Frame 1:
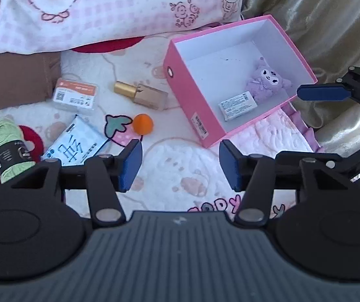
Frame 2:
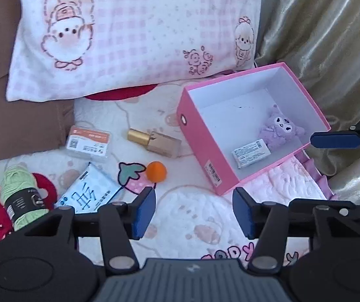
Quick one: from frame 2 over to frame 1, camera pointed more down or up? down
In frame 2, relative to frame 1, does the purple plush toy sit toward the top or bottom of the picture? bottom
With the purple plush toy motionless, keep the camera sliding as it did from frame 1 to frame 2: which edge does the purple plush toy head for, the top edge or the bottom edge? the bottom edge
